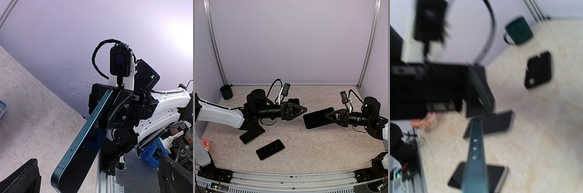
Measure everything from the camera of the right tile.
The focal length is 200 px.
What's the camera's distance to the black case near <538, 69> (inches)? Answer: It's about 22.6 inches away.
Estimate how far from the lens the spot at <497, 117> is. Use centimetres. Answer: Somewhere near 52.0 centimetres.
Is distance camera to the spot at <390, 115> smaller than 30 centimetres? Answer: Yep.
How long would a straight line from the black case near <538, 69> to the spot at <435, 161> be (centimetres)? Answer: Best guess: 39.0 centimetres.
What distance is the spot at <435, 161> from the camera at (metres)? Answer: The camera is 0.549 metres from the spot at <435, 161>.
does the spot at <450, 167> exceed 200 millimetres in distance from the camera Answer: Yep.
